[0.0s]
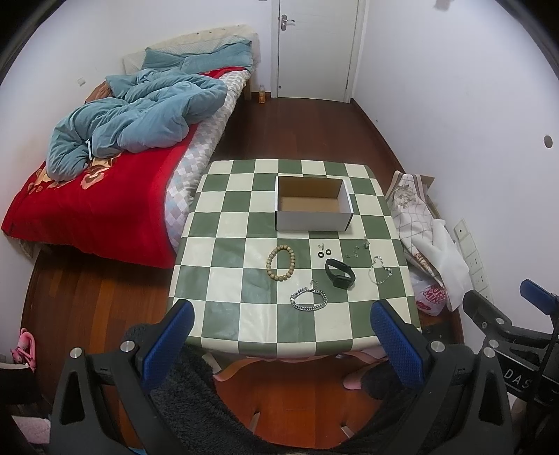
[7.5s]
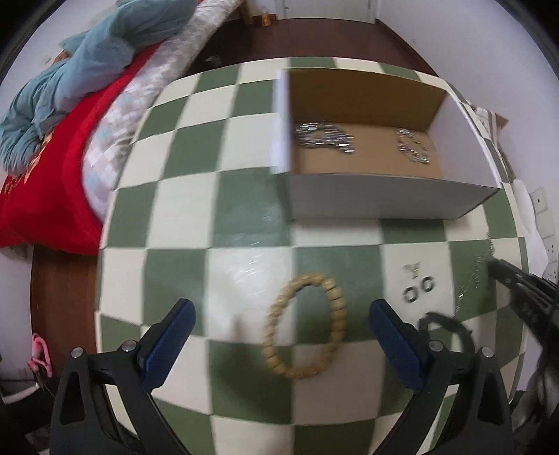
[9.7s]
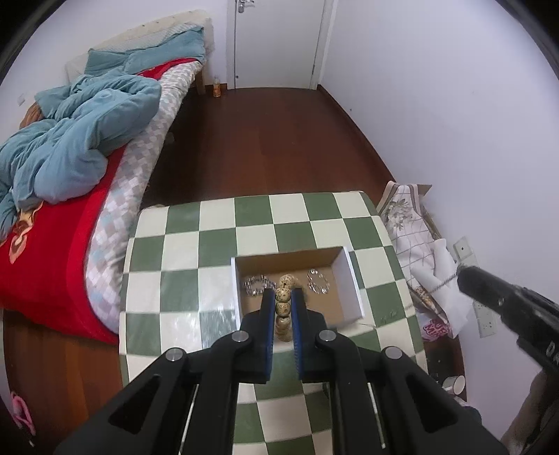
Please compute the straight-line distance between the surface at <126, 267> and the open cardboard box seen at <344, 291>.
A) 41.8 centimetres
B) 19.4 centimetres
A
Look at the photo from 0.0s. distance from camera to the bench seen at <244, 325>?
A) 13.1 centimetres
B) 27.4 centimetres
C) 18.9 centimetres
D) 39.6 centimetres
D
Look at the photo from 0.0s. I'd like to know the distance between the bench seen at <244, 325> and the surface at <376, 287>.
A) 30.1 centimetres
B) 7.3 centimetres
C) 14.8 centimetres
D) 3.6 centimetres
A
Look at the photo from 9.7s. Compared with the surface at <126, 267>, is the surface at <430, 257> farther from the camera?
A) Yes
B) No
A
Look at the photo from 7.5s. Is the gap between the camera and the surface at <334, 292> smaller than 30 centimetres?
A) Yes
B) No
A
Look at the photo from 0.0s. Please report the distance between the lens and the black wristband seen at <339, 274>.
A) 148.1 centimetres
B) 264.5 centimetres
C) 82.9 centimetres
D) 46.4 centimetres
D
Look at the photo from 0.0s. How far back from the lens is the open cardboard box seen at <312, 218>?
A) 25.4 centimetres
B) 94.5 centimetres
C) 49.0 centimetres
C
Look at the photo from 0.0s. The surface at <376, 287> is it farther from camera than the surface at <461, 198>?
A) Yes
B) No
B
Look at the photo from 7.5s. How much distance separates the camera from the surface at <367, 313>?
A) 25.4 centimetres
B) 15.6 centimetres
B
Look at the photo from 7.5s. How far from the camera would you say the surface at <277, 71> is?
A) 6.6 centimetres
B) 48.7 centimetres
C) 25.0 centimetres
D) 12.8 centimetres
C
